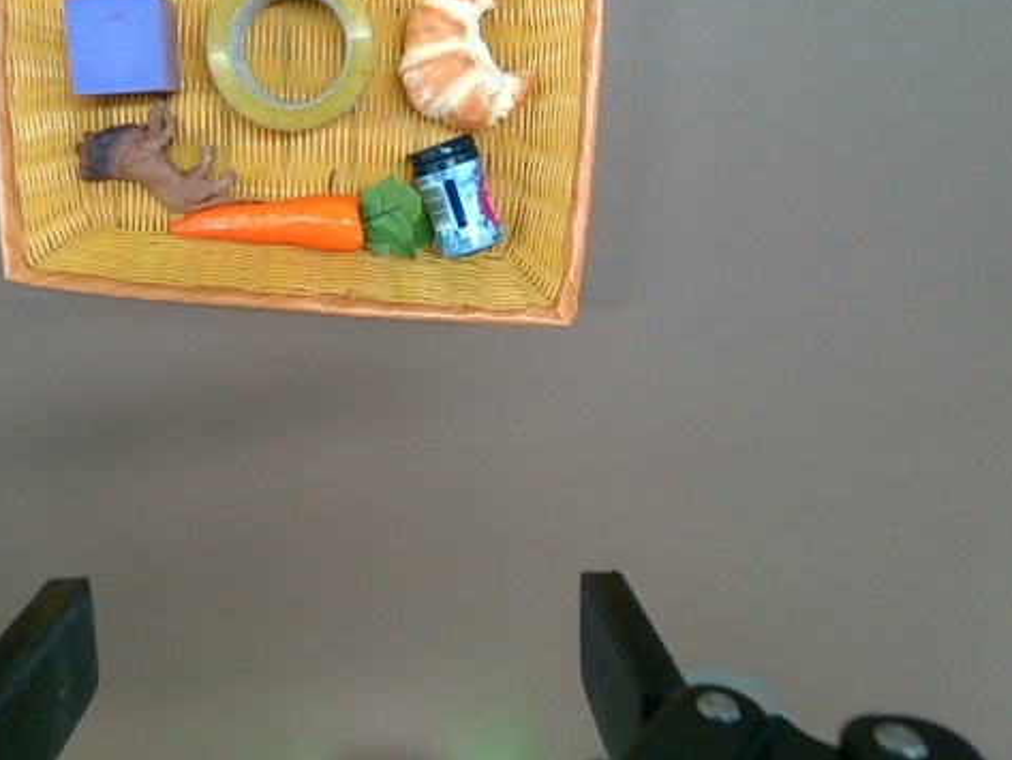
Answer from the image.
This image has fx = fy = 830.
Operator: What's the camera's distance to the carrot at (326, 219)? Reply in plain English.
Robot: It's 0.58m away.
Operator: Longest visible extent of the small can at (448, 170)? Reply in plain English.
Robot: Around 0.08m, longest side.
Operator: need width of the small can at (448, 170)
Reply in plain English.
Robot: It's about 0.04m across.
